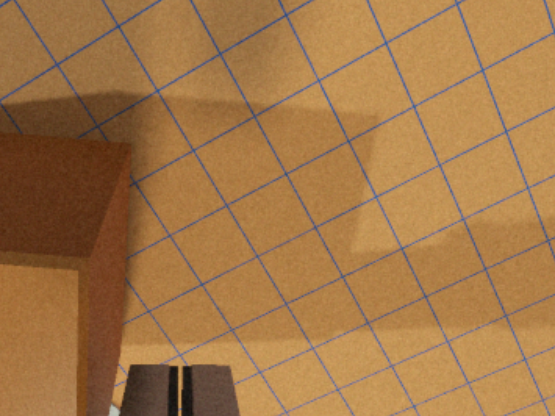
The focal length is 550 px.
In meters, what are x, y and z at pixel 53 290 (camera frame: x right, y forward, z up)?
(-0.029, 0.069, -0.011)

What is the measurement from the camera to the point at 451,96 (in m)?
0.127

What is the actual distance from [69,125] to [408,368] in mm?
109

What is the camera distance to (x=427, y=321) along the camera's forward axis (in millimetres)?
151

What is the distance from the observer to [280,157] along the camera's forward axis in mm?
127

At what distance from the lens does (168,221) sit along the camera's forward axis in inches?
5.09

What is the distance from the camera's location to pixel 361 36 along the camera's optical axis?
119mm

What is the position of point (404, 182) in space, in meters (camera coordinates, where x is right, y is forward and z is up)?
(0.029, 0.134, 0.006)

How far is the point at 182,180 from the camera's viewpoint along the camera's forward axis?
0.126 m

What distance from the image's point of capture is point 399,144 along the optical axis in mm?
130

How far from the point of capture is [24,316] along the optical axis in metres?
0.070

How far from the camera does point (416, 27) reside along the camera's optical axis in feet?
0.395

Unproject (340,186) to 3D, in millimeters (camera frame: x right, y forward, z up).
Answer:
(14, 132, 5)
